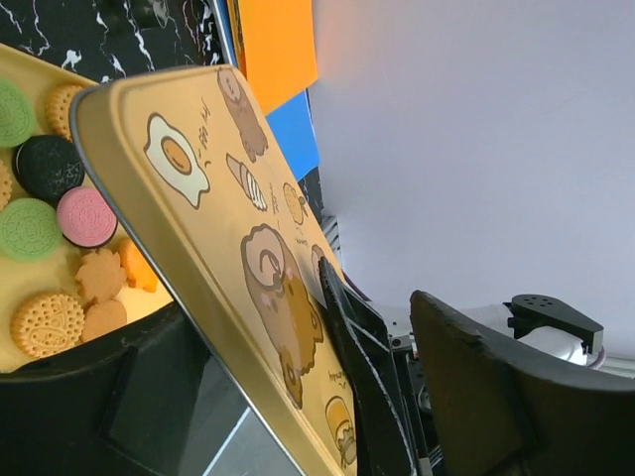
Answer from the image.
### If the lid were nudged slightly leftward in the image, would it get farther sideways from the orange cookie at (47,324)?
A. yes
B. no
B. no

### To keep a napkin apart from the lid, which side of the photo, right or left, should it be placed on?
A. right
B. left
A. right

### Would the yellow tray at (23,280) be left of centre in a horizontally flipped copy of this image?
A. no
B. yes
A. no

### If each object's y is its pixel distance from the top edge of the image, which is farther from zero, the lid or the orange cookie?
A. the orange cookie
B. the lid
A. the orange cookie

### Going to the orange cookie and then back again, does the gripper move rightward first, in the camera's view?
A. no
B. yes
A. no

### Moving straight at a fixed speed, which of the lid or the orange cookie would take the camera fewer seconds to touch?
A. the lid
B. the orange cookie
A. the lid

